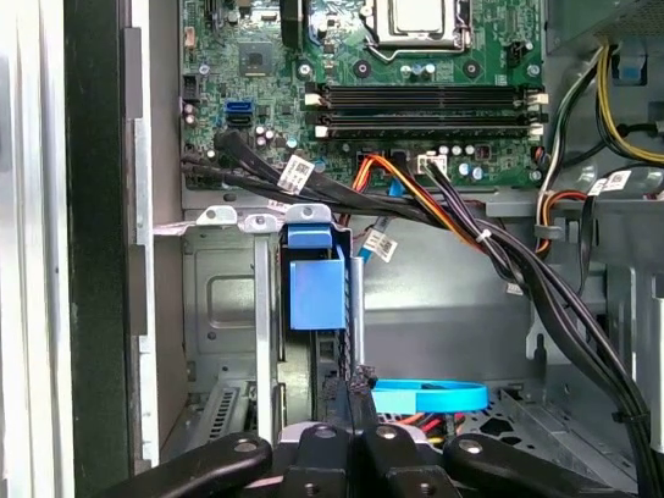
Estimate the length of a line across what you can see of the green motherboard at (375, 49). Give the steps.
Physical size ≈ 24.2 cm
Edge pixels: (184, 49), (540, 49)
Apparent size = 540 − 184 = 356 px
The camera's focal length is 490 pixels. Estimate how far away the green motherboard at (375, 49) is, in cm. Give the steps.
Distance from the camera = focal length × physical size / apparent size = 490 × 24.2 / 356 = 33.3 cm
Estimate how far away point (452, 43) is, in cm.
32.5
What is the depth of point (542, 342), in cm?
29.3
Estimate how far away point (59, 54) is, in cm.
33.2
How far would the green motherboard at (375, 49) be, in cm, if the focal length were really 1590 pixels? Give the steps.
Distance from the camera = focal length × physical size / apparent size = 1590 × 24.2 / 356 = 108.1 cm
